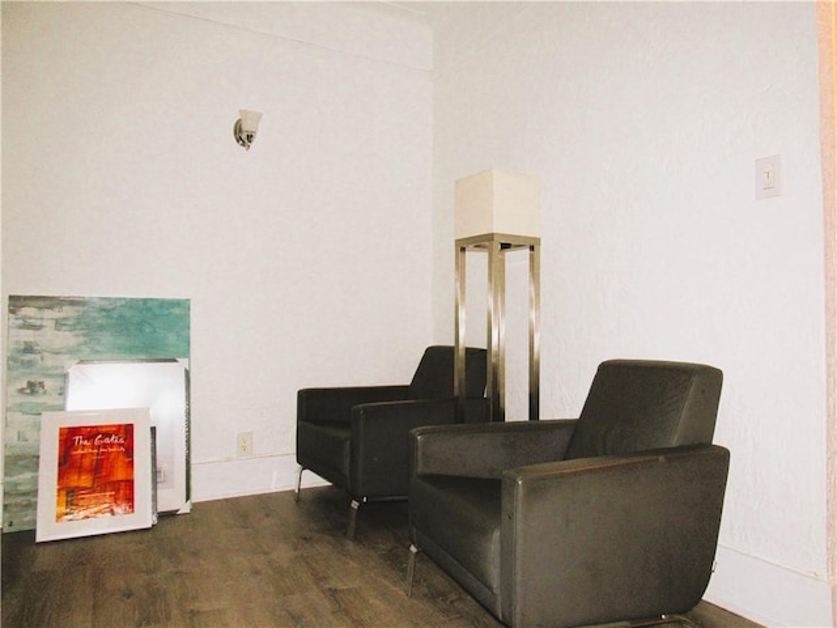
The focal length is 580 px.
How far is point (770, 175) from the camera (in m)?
1.90
